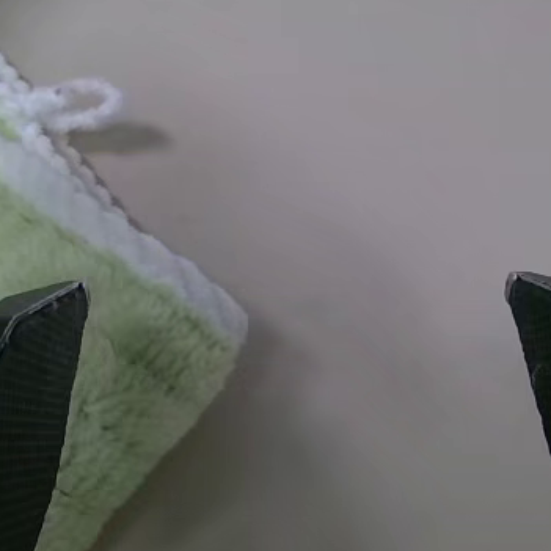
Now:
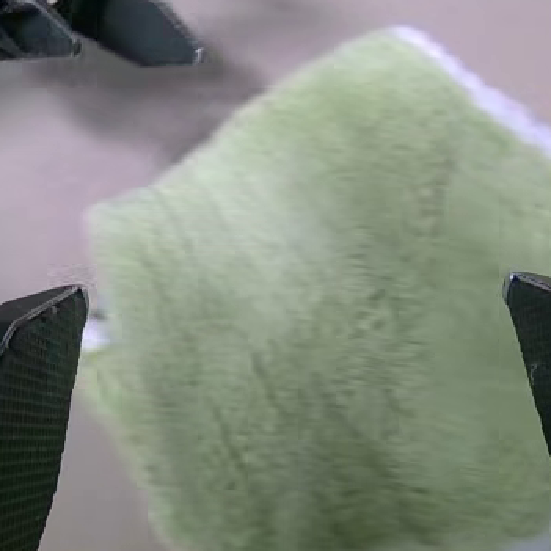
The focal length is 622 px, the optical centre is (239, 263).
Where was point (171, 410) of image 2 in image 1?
out of view
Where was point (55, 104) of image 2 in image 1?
out of view
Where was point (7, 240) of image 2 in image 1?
out of view
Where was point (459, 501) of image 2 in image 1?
out of view
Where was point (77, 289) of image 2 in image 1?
on the gripper
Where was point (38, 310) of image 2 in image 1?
on the gripper
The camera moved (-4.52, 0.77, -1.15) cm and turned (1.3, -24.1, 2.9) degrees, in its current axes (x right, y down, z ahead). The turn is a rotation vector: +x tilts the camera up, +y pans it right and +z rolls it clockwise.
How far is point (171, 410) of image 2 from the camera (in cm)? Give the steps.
Match in image 1: out of view, so can't triangulate
Estimated depth ≈ 16.6 cm
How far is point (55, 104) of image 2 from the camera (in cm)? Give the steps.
Match in image 1: out of view, so can't triangulate
Estimated depth ≈ 30.5 cm
